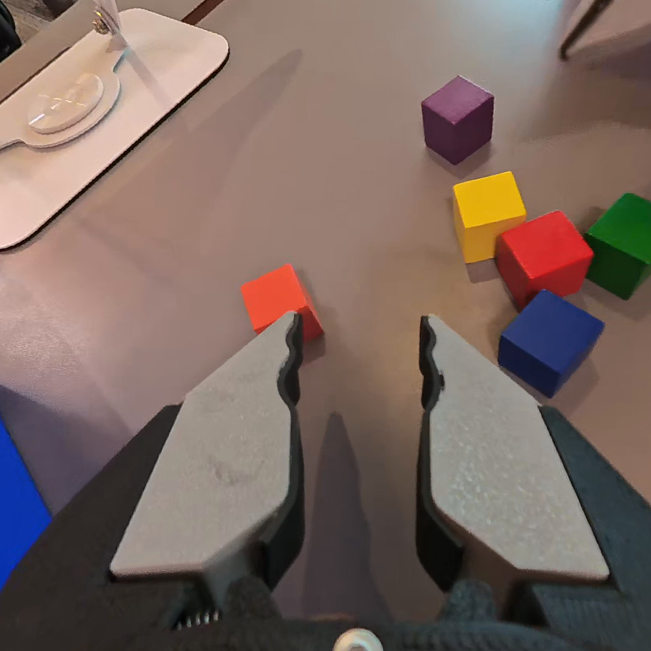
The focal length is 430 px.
**From the camera, how far is the spot at x=639, y=383? Don't use digits.**
Six inches.

**The spot at x=624, y=351 is less than 13 inches from camera, true? Write 1 for yes and 0 for no.**
1

**Camera distance of the spot at x=72, y=14? Don't use digits.**
Eighteen inches.

**i need the depth for the spot at x=178, y=290
Don't use digits.**
Ten inches.

